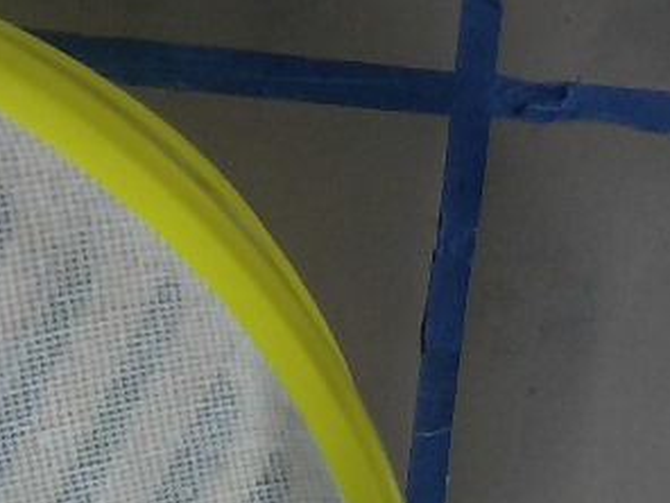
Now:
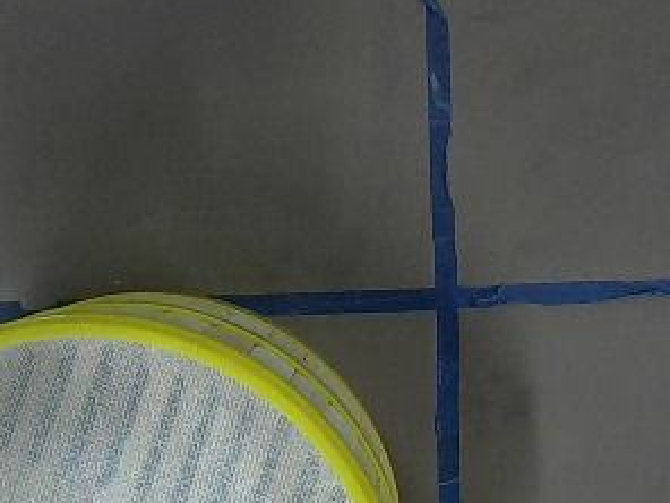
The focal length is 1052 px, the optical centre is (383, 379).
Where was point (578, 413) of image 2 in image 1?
[665, 332]
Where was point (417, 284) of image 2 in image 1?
[422, 60]
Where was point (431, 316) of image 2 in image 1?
[439, 125]
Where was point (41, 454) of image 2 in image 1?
out of view
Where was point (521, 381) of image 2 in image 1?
[581, 266]
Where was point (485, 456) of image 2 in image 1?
[500, 393]
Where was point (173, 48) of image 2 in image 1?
out of view
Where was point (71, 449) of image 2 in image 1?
out of view
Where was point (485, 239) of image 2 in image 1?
out of view
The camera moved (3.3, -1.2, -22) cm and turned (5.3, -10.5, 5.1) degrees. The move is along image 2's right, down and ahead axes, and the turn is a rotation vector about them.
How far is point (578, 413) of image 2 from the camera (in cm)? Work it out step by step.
Match in image 1: (665, 332)
Lens distortion: small
Without the rotation = (665, 332) rotated by (-5.3, 10.5, -5.1) degrees = (883, 394)
Disparity in x = 883 - 578 = 305 px
Pixels from centre = 883 - 383 = 500 px
Depth = (focal length × move right - pixels from centre × move ahead) / disparity = (1052 × 3.3 - 500 × (-22)) / 305 = (3471.6 - (-11000)) / 305 = 14471.6 / 305 = 47.4 cm
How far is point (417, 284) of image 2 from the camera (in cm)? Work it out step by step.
Match in image 1: (422, 60)
Lens distortion: small
Without the rotation = (422, 60) rotated by (-5.3, 10.5, -5.1) degrees = (591, 147)
Disparity in x = 591 - 417 = 174 px
Pixels from centre = 591 - 383 = 208 px
Depth = (focal length × move right - pixels from centre × move ahead) / disparity = (1052 × 3.3 - 208 × (-22)) / 174 = (3471.6 - (-4576)) / 174 = 8047.6 / 174 = 46.3 cm
